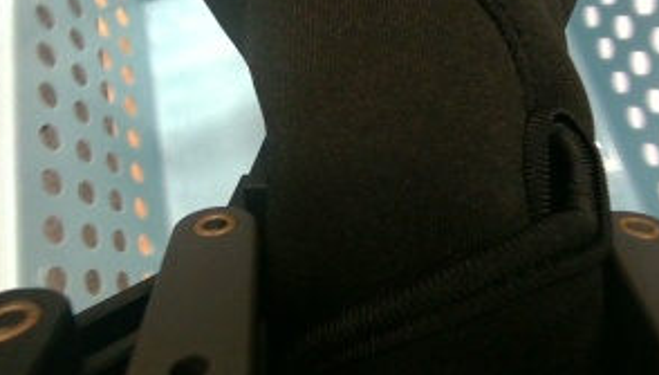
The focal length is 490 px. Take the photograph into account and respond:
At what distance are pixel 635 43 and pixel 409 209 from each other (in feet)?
0.486

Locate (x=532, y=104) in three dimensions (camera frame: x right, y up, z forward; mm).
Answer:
(30, 12, 69)

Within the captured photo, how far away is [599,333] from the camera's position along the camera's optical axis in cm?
6.6

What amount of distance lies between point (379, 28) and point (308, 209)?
2.9 cm

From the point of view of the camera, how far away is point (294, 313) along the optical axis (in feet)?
0.239

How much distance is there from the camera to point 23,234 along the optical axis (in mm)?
152

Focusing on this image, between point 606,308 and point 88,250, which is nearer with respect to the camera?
point 606,308

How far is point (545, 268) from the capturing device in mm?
64

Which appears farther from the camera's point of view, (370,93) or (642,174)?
(642,174)

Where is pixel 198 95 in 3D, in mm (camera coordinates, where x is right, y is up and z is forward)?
(-61, 44, 233)

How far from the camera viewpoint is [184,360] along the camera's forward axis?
57 mm

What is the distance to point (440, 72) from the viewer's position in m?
0.069

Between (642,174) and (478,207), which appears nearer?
(478,207)

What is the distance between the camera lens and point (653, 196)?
0.572ft

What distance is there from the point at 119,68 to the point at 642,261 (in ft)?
0.705

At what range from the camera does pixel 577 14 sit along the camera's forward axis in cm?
19.3

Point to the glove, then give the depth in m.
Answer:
[397,117], 0.069 m

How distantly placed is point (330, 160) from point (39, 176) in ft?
0.428
